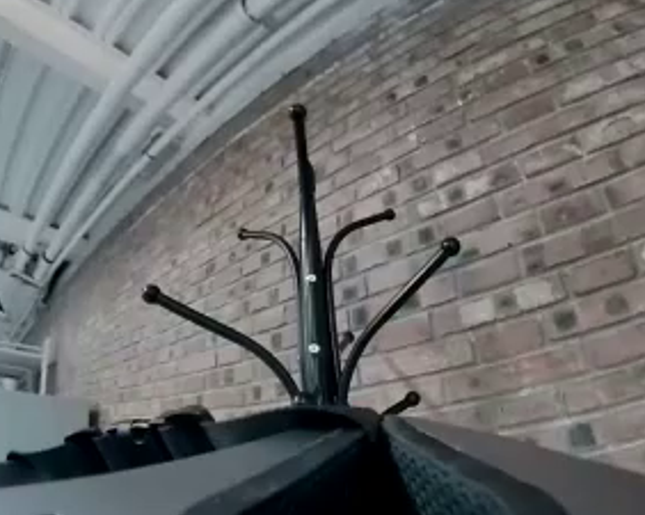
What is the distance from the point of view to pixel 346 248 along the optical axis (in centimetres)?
79.3

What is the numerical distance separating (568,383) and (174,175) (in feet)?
5.724

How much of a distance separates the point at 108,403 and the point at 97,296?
74.8cm

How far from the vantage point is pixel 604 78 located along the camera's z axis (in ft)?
1.610

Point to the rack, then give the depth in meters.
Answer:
[307,273], 0.458 meters

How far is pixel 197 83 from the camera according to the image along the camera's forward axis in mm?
1241

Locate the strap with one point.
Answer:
[367, 442]

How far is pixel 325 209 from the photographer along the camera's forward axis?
2.869ft

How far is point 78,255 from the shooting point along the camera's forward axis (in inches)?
102.23

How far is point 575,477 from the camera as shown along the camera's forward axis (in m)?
0.055

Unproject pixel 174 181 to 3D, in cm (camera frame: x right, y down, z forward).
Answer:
(-71.5, -35.6, 161.1)

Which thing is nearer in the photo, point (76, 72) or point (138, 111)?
point (76, 72)

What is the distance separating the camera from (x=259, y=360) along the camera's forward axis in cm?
88.0

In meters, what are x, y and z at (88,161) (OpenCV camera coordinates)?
(-1.524, -0.597, 2.019)

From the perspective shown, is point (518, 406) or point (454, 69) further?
point (454, 69)

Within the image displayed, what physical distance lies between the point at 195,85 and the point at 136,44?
546mm

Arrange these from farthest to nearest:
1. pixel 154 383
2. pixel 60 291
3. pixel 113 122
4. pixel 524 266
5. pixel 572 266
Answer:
1. pixel 60 291
2. pixel 113 122
3. pixel 154 383
4. pixel 524 266
5. pixel 572 266

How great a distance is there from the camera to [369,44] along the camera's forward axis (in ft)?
3.236

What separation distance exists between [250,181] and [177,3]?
2.122 ft
